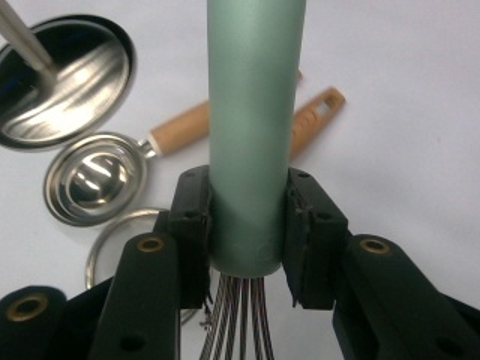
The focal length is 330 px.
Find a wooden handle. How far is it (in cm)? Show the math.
Pixel: (314, 116)
Endpoints: (300, 110), (320, 131)
Apparent size = √((320 - 300)² + (131 - 110)²) = 29 px
Physical size ≈ 1.9 cm
Depth = focal length · physical size / apparent size = 330 · 1.9 / 29 = 21.6 cm
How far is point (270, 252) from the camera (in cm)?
9.3
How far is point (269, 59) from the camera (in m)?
0.076
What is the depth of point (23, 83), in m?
0.284
